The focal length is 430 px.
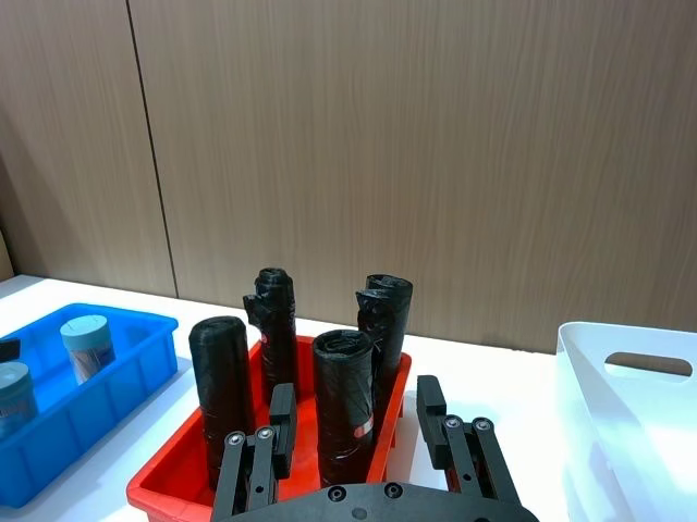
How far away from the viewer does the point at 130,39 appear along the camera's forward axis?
1.998ft

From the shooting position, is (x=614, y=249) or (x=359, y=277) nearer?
(x=614, y=249)

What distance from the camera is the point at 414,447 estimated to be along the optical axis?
43.1 centimetres

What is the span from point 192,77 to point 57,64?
0.242 meters

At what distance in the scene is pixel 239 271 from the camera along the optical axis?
0.690 m

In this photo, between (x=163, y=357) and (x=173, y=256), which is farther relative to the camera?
(x=173, y=256)

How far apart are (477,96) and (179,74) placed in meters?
0.413

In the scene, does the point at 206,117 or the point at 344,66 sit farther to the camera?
the point at 206,117

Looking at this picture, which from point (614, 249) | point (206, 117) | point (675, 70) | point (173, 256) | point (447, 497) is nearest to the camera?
point (447, 497)

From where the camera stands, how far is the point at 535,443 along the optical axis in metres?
0.432

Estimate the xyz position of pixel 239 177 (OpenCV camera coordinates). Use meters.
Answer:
(-0.159, -0.124, 0.632)

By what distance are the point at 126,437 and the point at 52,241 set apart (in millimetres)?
529

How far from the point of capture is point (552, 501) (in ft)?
1.219

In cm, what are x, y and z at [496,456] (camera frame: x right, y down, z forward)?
(4.4, 5.7, 12.5)

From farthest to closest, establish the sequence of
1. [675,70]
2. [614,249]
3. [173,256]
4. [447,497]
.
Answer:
[173,256], [614,249], [675,70], [447,497]

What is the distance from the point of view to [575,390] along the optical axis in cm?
34.2

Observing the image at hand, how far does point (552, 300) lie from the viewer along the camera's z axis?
21.50 inches

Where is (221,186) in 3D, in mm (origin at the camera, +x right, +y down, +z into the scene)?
(-189, -113, 647)

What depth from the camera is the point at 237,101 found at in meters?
0.593

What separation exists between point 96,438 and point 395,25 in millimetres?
555

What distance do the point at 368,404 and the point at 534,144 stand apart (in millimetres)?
352

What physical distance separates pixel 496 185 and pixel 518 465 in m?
0.309

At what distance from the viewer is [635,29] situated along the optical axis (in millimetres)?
416
